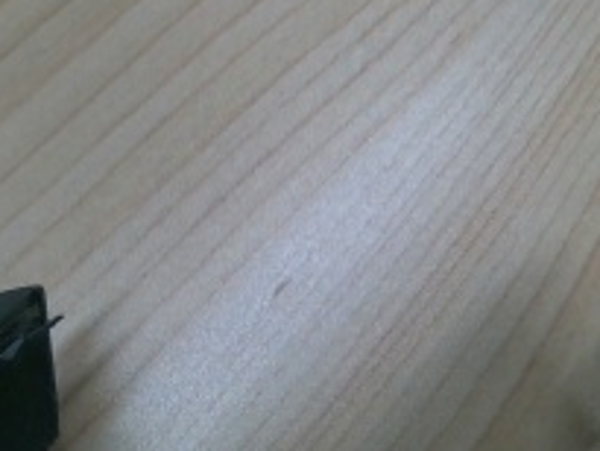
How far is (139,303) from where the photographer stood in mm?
108

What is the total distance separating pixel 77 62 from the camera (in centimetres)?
12.5

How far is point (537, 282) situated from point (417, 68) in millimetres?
47

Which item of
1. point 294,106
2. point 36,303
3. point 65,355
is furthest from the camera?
point 294,106

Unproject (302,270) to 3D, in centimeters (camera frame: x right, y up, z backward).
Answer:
(0.0, -0.8, -11.1)

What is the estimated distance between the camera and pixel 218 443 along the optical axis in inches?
3.91

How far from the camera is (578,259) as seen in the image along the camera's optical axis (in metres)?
0.12

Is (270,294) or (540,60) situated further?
(540,60)

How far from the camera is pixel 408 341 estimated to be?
10.7 cm

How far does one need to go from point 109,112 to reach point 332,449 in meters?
0.07

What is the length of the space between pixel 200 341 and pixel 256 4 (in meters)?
0.07

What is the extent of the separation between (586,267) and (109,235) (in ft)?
0.28

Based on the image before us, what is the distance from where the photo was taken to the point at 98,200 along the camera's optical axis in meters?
0.11

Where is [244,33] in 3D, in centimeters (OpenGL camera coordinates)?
(-1.1, 3.8, -13.0)

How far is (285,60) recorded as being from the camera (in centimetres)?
12.8

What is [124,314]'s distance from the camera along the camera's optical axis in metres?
0.11

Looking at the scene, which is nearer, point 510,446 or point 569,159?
point 510,446

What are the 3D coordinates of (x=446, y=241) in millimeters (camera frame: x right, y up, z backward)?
(26, -3, -115)

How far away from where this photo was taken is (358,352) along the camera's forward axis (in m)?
0.11

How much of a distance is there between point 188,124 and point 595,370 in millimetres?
84

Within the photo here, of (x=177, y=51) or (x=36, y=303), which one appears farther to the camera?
(x=177, y=51)

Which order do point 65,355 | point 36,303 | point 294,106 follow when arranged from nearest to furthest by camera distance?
point 36,303, point 65,355, point 294,106
